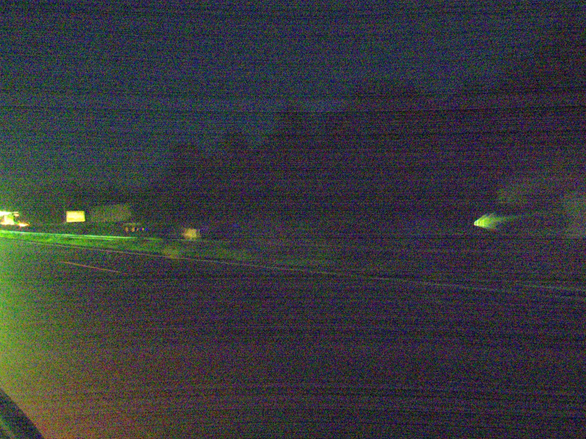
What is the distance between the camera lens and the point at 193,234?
20555 millimetres

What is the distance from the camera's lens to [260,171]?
164 ft

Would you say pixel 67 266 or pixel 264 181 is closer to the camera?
pixel 67 266

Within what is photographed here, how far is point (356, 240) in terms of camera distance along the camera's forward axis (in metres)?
13.2

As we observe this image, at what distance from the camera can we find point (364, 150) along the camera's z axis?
127ft

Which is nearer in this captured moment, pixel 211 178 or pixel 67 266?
pixel 67 266

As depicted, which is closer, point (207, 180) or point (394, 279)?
point (394, 279)

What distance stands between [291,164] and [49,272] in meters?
40.8

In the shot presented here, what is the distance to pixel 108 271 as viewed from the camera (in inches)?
476

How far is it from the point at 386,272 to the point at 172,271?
6.70 meters

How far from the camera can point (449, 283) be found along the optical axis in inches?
350

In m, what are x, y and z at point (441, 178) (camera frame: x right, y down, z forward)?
(13.25, -3.57, 33.00)

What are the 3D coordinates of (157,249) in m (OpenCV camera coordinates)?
(-7.62, 1.65, 21.05)

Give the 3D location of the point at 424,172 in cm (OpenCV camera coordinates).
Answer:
(1241, -434, 3472)

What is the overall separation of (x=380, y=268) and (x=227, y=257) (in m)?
7.73

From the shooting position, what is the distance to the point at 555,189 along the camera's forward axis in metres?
27.9

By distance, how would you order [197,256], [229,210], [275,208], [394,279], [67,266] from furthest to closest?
1. [229,210]
2. [275,208]
3. [197,256]
4. [67,266]
5. [394,279]

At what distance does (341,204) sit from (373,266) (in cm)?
3026

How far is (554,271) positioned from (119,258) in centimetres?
1639

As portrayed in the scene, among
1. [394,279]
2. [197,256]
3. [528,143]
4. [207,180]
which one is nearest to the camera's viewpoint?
[394,279]

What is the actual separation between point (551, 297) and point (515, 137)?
26725 mm

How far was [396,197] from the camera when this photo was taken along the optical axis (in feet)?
120

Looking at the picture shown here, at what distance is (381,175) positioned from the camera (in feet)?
119
